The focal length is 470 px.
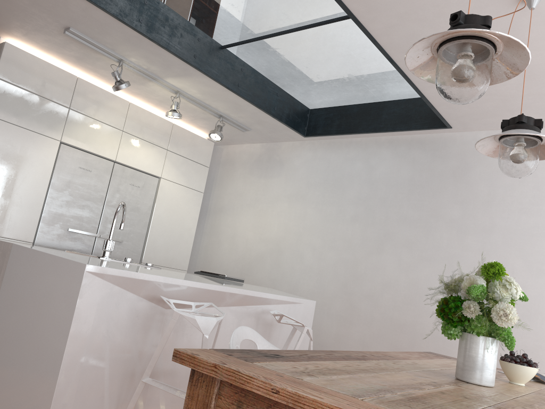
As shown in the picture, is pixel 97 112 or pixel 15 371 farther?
pixel 97 112

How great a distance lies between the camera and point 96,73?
4285 millimetres

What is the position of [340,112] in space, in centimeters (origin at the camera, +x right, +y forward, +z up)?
(68, 473, 92)

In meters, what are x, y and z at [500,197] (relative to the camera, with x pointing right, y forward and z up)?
(1.80, 3.74, 0.06)

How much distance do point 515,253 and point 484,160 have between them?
0.81 metres

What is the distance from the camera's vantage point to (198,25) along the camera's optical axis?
3.71m

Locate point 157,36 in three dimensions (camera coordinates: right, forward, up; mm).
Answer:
(-839, 3453, 1229)

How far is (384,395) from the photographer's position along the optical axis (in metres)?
1.13

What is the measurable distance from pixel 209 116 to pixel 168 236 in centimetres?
137

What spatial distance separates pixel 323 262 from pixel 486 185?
1615 millimetres

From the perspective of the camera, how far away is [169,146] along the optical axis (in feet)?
16.7

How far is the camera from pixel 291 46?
148 inches

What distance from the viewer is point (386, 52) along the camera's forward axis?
3.00 m

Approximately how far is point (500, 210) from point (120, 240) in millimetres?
3434

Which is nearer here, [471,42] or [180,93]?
[471,42]

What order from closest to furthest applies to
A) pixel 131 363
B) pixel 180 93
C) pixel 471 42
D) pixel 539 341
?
pixel 471 42, pixel 131 363, pixel 539 341, pixel 180 93

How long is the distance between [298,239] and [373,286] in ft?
3.18

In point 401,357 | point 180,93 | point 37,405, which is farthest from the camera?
point 180,93

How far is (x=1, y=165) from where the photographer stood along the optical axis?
150 inches

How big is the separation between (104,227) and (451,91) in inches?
150

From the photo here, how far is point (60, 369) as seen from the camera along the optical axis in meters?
2.26

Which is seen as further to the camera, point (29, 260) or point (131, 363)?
point (131, 363)

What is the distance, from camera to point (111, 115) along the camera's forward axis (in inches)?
179
